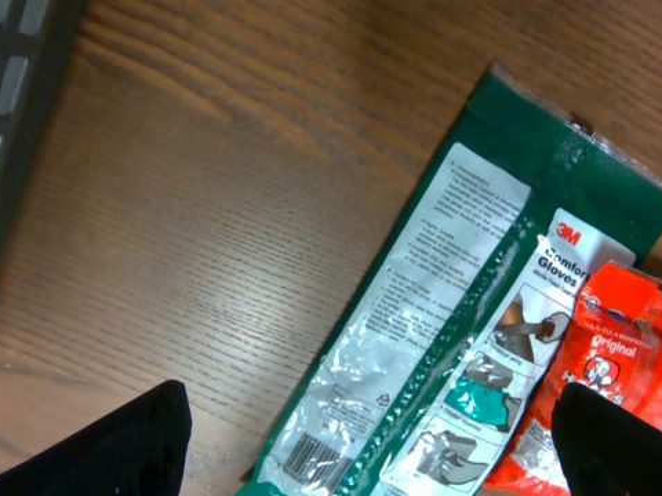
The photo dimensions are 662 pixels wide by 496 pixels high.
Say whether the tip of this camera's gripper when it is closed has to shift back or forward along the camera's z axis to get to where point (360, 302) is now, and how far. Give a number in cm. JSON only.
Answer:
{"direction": "forward", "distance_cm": 16.5}

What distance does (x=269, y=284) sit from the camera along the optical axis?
0.270 metres

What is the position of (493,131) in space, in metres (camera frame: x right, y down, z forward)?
(0.090, -0.065, 0.241)

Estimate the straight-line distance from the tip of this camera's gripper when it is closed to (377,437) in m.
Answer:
0.197

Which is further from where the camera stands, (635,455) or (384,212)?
(384,212)

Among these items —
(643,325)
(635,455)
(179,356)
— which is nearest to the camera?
(635,455)

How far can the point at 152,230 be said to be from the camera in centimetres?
26.6

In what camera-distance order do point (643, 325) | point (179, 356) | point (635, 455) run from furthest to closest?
1. point (179, 356)
2. point (643, 325)
3. point (635, 455)

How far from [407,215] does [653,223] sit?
14.7 cm

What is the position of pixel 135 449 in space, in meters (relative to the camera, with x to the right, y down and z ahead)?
(-0.033, 0.035, 0.079)

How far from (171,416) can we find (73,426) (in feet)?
0.841

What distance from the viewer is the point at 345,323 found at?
0.867 ft

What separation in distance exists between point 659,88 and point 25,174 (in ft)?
1.162

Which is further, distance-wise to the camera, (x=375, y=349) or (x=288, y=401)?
(x=288, y=401)

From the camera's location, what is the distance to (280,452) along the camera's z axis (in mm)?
282

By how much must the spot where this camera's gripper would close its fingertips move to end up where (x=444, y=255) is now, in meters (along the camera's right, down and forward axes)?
(0.057, -0.029, 0.154)

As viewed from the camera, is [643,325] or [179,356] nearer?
[643,325]

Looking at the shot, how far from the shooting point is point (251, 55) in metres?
0.243

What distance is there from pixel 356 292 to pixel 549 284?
0.364 feet

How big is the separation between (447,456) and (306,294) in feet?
0.434

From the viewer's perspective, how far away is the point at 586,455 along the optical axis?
0.077 meters

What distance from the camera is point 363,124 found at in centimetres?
24.7

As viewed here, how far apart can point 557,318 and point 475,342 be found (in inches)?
1.95

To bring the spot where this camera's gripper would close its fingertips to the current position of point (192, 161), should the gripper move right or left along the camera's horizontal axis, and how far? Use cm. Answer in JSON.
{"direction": "left", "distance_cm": 8.4}

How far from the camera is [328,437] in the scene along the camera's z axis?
0.908ft

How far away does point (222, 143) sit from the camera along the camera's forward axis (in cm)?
25.4

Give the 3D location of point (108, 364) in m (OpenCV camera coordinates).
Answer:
(-0.136, 0.072, 0.286)
